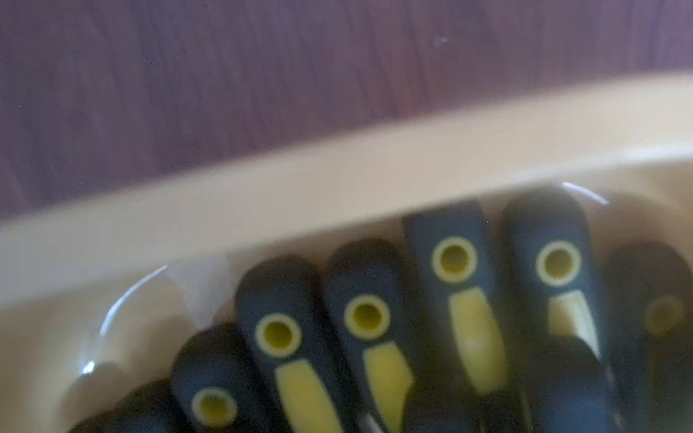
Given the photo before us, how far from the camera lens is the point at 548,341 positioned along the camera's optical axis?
87 mm

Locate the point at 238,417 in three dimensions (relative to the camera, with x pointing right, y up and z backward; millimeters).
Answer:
(-20, -37, -104)

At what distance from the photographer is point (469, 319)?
0.091 metres

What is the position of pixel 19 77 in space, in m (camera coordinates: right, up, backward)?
(-0.062, 0.026, -0.111)

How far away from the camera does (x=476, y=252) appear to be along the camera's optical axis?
0.089 meters

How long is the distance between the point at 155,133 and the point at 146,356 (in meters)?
0.045

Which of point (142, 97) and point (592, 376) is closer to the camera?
point (592, 376)

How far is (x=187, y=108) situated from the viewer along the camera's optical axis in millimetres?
106

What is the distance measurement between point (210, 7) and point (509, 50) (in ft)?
0.192

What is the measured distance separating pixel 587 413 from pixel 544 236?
0.099ft

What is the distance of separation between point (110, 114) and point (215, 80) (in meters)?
0.022

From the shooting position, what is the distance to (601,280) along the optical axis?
0.093m

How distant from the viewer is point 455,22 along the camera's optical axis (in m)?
0.092

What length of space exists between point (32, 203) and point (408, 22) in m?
0.086

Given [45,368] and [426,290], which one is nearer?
[426,290]

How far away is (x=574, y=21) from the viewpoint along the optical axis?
0.088 metres

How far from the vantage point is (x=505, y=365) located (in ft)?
0.304

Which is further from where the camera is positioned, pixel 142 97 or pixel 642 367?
pixel 142 97

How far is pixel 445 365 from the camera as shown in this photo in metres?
0.095

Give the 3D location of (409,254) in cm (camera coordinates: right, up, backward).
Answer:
(1.3, -0.7, -9.6)
